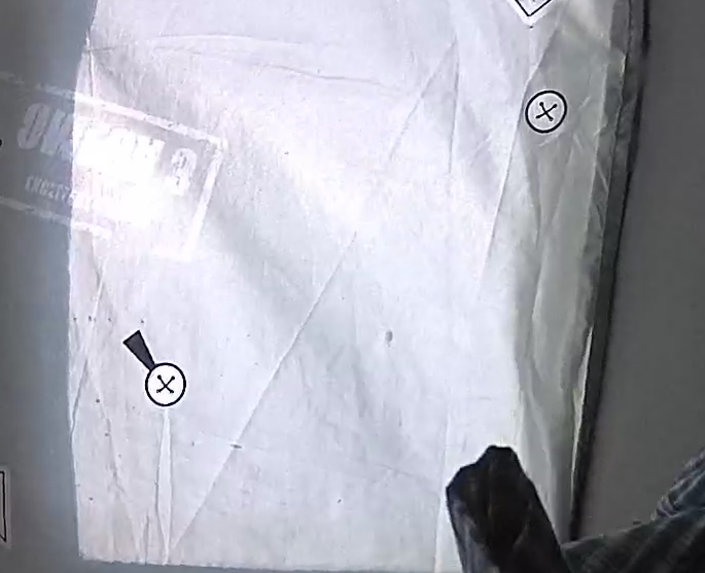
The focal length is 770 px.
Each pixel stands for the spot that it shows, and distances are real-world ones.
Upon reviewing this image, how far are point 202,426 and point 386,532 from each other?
5.31 inches

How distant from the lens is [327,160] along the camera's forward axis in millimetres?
436

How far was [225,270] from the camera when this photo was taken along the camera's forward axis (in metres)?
0.441

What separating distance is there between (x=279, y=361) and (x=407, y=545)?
0.477 feet

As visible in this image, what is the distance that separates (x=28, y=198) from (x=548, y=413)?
0.343 meters

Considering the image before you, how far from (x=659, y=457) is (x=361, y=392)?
183mm

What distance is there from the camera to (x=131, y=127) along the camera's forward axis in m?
0.425

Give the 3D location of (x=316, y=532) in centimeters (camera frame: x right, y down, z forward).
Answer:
(-2.5, 15.4, 47.0)

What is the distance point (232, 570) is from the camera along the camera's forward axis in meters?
0.474

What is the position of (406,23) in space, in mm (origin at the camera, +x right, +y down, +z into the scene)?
(26, -154, 428)

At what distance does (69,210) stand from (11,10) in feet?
0.426

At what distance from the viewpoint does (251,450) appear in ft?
1.509

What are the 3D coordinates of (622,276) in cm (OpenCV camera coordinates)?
(15.2, -0.8, 41.9)

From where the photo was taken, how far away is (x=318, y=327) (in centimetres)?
45.0

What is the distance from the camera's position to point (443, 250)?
1.464ft

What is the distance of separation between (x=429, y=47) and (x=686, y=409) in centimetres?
24.9

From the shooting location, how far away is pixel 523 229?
44.9 cm

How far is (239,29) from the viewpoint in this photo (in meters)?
0.421
